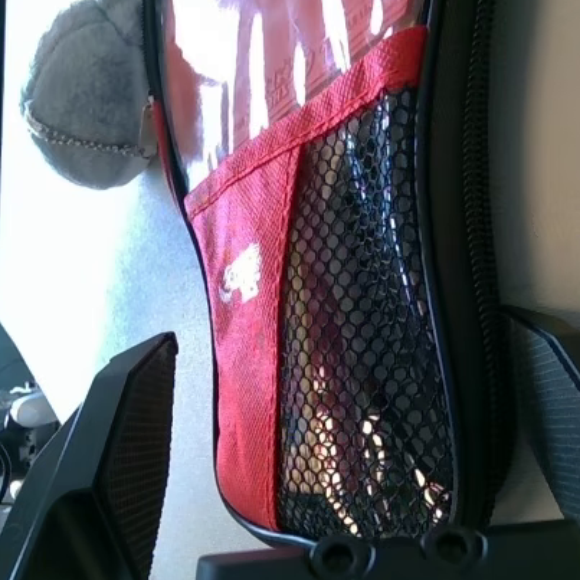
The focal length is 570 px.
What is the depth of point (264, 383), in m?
0.17
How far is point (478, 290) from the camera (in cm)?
13.2
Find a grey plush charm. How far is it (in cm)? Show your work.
Pixel: (94, 147)
Opposite edges: (74, 4), (95, 187)
Apparent size = sqrt((95 - 74)^2 + (187 - 4)^2) = 184 px
Real size ≈ 8.1 cm
Distance from the camera = focal length * real size / apparent size = 570 * 8.1 / 184 = 25.1 cm
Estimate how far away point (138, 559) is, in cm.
9.3
